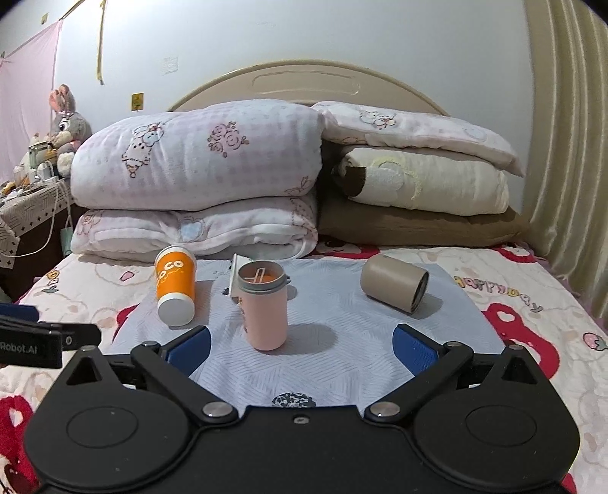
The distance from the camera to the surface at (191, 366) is 4.3 inches.
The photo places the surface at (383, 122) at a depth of 24.5 inches.
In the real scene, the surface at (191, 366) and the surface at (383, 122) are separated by 27.3 inches, point to point.
